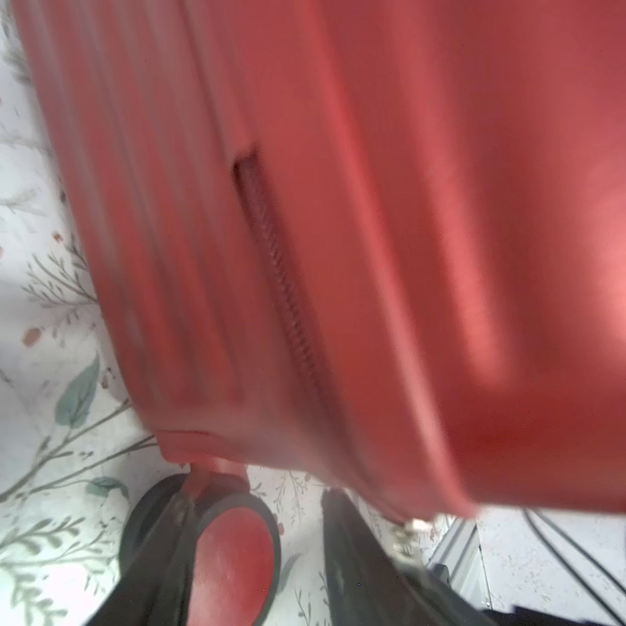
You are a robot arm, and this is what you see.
offset from gripper axis to the side seam zipper at pixel <279, 270>: Right by 0.2 cm and up by 5.9 cm
planar fingertip move to the red-and-black wheel at pixel <235, 563>: Left by 1.3 cm and down by 5.8 cm
axial distance tip to the red-and-black wheel at pixel <235, 563>: 1.9 cm
forward distance from the fingertips along the gripper's pointing direction to the side seam zipper at pixel <279, 270>: 1.5 cm
